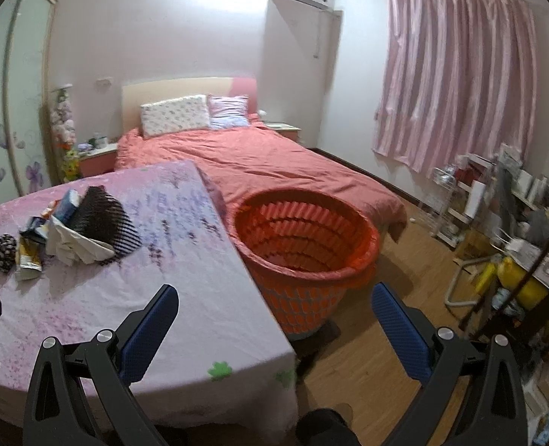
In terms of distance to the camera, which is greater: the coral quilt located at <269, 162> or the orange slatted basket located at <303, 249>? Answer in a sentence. From the camera's viewpoint, the farther of the coral quilt located at <269, 162> and the orange slatted basket located at <303, 249> is the coral quilt.
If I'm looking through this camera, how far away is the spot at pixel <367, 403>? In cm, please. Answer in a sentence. Relative to the camera, the spot at pixel <367, 403> sits at a depth of 66 cm.
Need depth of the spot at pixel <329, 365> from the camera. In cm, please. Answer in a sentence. The distance between the lens and the spot at pixel <329, 365> is 82 cm.
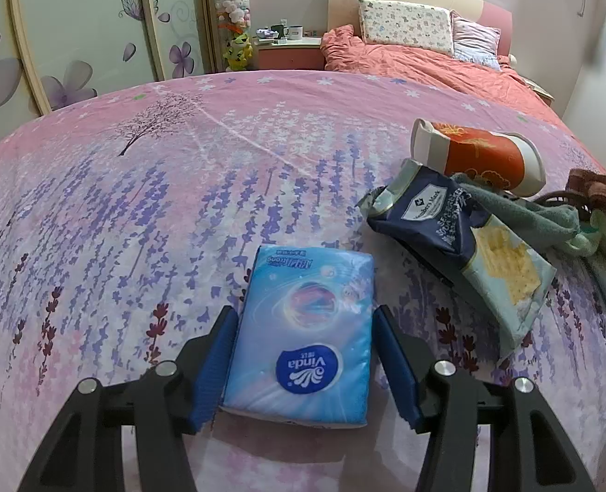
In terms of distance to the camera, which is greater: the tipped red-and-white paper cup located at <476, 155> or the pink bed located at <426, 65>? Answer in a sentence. From the camera's viewpoint, the farther of the tipped red-and-white paper cup located at <476, 155> and the pink bed located at <426, 65> is the pink bed.
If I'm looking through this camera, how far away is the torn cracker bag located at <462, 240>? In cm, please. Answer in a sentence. Relative to the camera, the torn cracker bag located at <462, 240> sits at a depth of 11 cm.
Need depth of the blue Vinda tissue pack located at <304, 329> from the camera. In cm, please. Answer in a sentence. The distance between the lens and the blue Vinda tissue pack located at <304, 329> is 10 cm.
